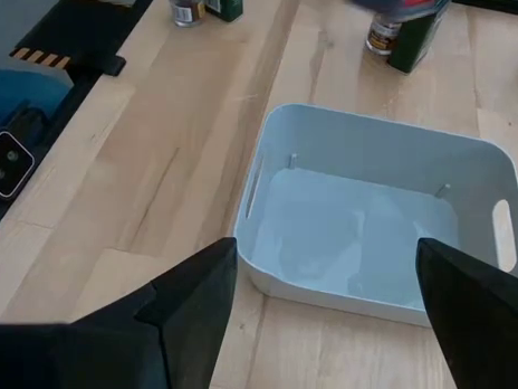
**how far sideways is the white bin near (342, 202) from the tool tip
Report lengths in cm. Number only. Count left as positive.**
-3.3

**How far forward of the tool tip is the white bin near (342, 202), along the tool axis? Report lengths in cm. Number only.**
21.2

